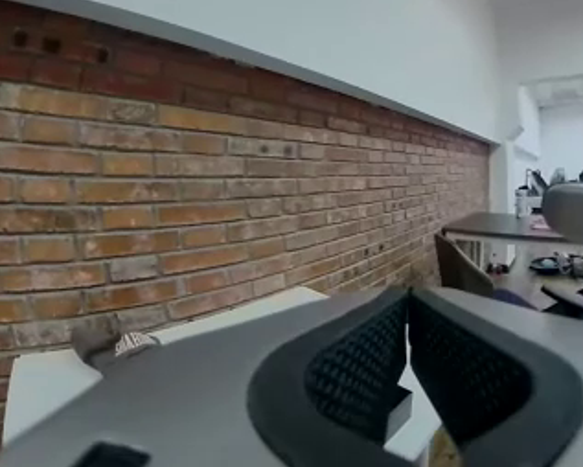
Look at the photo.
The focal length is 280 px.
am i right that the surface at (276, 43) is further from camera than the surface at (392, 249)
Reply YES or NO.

NO

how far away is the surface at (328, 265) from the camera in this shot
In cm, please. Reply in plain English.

Looks like 107.2 cm.

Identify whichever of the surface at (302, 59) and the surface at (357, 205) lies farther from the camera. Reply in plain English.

The surface at (357, 205) is further.

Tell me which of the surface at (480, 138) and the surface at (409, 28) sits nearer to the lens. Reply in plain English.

The nearer one is the surface at (409, 28).

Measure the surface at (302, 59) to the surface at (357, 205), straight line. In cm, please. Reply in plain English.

~62.4 cm

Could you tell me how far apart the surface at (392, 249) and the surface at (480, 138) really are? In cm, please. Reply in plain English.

Roughly 143.4 cm in a straight line.

